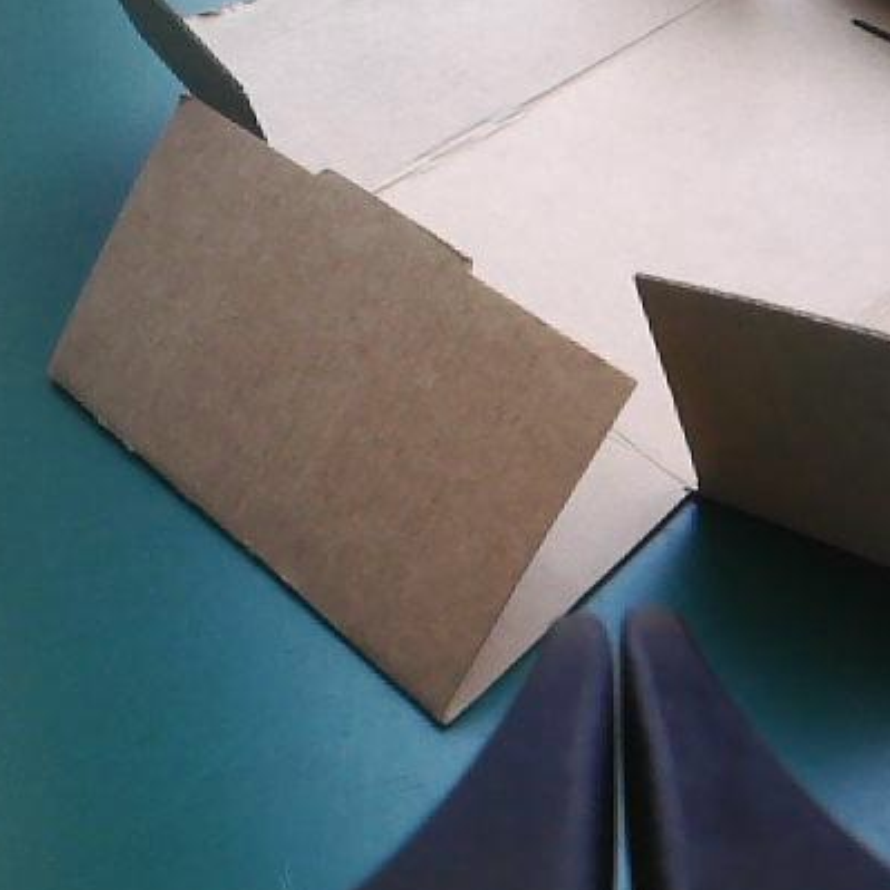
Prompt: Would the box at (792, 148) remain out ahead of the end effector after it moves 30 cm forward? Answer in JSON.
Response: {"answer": true}

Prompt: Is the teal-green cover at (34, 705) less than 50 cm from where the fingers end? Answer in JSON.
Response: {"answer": true}

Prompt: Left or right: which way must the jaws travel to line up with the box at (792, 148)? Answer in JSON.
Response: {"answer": "right"}

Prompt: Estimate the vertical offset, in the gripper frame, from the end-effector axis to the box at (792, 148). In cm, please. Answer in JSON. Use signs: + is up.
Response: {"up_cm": 0.8}

